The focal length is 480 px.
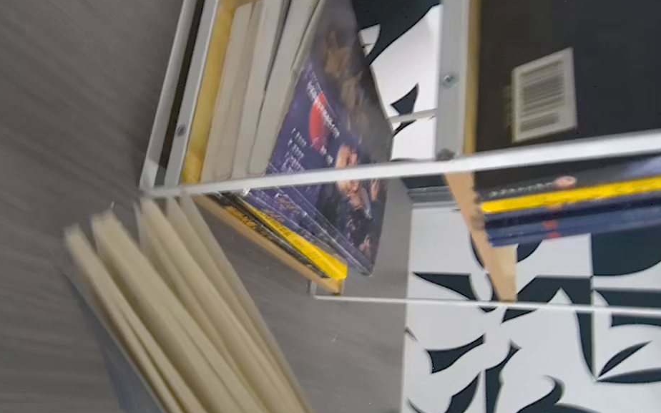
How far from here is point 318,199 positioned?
14.60 inches

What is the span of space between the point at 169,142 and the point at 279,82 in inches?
3.53

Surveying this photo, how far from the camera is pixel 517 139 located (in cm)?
26.2

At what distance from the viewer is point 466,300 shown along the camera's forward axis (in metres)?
0.970

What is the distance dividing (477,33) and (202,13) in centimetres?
19.4

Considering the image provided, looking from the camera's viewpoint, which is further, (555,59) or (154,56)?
(154,56)

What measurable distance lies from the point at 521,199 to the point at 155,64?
9.99 inches

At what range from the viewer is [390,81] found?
0.745 metres

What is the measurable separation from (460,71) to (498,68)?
0.179 feet

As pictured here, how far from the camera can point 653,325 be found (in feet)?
2.823

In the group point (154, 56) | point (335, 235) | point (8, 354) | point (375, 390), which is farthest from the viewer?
point (375, 390)

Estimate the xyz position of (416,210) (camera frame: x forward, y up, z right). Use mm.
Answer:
(1064, -9, 170)

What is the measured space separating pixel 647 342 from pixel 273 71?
2.627 ft

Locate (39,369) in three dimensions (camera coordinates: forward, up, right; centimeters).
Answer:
(23.6, -8.4, -16.0)

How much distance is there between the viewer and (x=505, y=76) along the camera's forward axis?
0.933 ft

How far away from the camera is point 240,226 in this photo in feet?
1.219

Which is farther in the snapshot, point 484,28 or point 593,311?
point 593,311

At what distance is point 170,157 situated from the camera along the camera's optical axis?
31.5 centimetres

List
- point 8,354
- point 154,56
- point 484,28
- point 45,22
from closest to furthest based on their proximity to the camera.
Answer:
point 8,354 → point 45,22 → point 484,28 → point 154,56

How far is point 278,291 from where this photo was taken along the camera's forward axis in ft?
1.618

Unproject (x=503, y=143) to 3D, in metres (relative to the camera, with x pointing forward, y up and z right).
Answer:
(0.267, 0.029, 0.085)

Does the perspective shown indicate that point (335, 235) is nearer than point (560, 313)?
Yes

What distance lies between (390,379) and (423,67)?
0.468 metres
